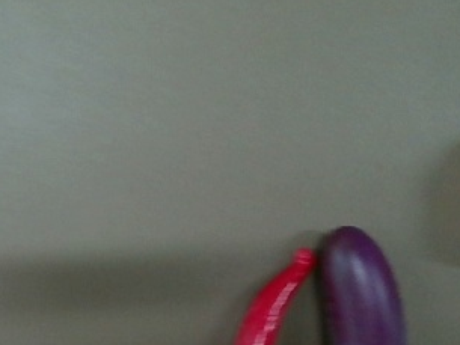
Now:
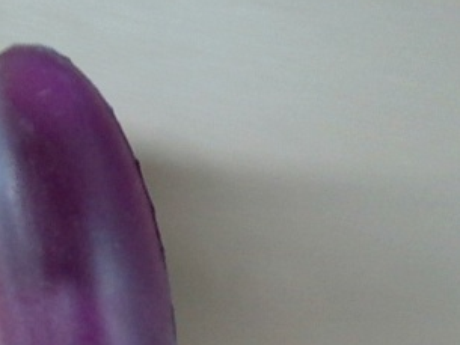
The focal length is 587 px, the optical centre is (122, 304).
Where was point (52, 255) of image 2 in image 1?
moved
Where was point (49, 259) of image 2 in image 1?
moved
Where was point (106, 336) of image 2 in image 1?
moved
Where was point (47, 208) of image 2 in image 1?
moved
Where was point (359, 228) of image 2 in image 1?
out of view
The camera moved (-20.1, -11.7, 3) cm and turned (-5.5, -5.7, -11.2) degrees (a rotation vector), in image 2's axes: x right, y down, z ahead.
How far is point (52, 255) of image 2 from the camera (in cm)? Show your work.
In image 1: it moved, so can't triangulate
Depth ≈ 9.8 cm
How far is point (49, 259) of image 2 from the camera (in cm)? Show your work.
In image 1: it moved, so can't triangulate
Depth ≈ 9.8 cm
